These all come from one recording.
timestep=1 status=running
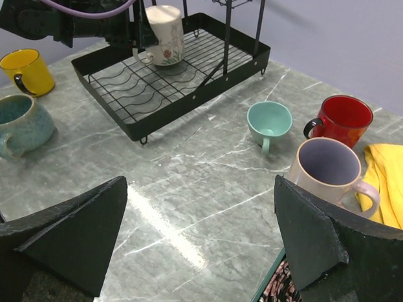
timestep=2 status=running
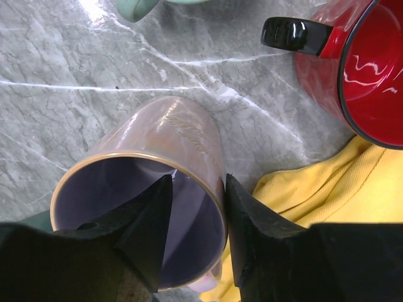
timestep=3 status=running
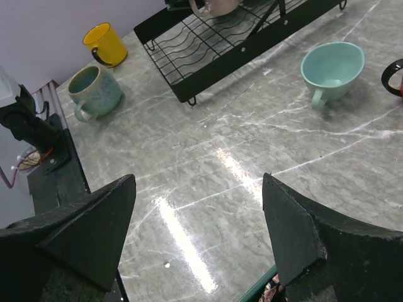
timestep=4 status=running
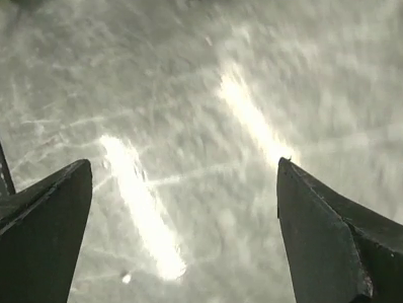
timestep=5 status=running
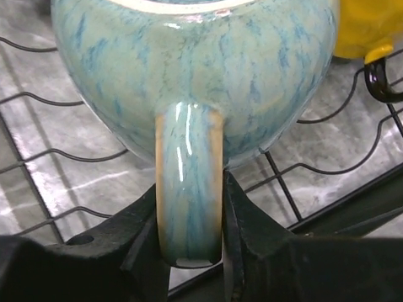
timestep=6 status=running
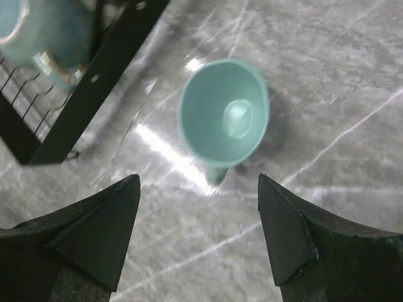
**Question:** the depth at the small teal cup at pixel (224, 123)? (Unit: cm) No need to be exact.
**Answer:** around 28 cm

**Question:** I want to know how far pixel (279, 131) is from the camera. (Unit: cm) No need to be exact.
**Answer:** around 26 cm

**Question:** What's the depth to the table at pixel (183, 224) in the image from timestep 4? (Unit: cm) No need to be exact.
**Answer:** around 36 cm

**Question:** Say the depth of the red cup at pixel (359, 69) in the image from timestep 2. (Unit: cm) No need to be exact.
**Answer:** around 19 cm

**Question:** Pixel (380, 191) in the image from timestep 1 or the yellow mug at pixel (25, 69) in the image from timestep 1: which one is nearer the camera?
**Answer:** pixel (380, 191) in the image from timestep 1

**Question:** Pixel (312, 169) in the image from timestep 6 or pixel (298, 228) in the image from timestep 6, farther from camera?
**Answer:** pixel (312, 169) in the image from timestep 6

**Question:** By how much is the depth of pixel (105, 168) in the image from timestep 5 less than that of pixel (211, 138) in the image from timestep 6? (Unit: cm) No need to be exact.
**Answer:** 4 cm

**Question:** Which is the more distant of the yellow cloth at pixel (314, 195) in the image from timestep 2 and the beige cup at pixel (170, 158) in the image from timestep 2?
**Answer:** the yellow cloth

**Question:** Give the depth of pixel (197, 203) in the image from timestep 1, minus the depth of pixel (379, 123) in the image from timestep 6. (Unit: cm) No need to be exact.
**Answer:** 22 cm

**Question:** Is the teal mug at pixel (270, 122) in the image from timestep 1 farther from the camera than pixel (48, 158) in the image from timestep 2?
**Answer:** yes

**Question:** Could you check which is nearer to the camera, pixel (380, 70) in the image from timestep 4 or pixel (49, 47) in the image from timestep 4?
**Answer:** pixel (380, 70) in the image from timestep 4

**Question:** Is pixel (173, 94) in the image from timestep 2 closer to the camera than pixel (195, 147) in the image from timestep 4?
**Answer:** yes

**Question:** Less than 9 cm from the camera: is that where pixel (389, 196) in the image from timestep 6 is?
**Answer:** no

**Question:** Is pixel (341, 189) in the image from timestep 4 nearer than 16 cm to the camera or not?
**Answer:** no

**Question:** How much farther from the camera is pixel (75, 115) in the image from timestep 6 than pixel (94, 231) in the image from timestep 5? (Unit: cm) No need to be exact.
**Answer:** 22 cm

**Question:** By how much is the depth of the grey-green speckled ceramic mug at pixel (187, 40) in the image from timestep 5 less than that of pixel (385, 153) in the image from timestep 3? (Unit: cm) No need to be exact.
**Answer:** 25 cm

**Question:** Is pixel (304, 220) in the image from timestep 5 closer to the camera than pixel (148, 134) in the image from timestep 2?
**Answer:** no

